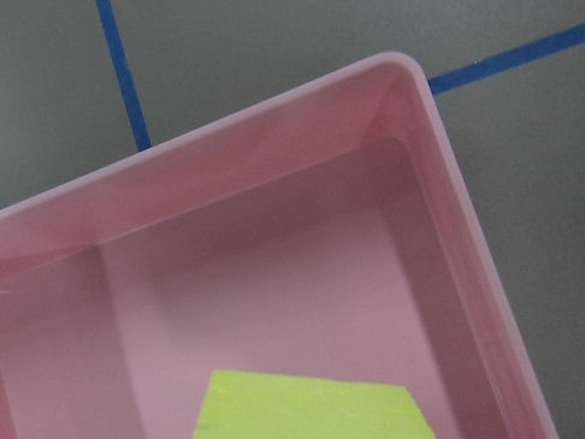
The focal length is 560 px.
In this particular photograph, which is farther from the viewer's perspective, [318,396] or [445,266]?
[445,266]

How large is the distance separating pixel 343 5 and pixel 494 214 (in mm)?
151

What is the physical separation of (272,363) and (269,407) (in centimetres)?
18.4

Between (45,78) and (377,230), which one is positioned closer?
(377,230)

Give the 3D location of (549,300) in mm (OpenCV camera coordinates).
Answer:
(137, 43, 304)

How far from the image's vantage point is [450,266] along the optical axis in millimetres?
307

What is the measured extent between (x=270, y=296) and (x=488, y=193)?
0.447 ft

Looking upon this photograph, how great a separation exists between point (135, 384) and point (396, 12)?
0.277 m

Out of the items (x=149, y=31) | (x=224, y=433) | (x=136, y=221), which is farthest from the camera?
(x=149, y=31)

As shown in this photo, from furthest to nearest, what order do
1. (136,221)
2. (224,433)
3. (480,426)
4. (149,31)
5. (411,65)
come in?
1. (149,31)
2. (136,221)
3. (480,426)
4. (411,65)
5. (224,433)

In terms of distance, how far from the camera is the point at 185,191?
30.5 centimetres

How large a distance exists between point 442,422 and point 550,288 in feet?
0.306

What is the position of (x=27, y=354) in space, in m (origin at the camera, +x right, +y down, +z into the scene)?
(-0.180, 0.091, 0.364)

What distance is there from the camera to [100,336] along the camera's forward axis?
35.3 centimetres

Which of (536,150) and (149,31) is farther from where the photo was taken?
(149,31)

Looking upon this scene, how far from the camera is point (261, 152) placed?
0.279 m

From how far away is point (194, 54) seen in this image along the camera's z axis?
0.358 metres

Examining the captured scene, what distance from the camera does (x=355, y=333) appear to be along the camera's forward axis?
12.47 inches

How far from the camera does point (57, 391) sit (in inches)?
14.07

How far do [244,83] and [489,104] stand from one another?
144mm

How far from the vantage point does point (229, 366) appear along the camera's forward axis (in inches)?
13.08

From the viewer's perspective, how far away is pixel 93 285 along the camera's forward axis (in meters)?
0.356

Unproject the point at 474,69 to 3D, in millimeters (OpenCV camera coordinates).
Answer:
(102, -84, 320)
